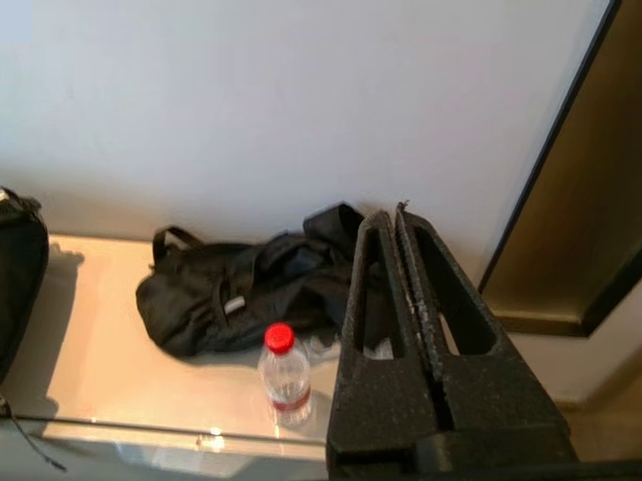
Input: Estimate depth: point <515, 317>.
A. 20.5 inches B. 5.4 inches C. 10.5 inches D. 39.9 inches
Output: D
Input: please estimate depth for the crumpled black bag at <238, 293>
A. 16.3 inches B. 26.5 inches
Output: B
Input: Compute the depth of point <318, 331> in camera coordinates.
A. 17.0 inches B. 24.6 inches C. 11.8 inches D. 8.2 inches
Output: B
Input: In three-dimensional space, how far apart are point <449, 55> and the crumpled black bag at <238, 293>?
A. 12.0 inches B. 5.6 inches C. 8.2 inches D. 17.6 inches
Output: D
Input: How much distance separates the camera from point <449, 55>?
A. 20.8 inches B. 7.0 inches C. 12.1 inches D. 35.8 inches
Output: A
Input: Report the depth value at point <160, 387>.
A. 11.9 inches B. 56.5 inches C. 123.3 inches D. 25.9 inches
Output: D
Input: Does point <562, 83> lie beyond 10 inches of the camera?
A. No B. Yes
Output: B
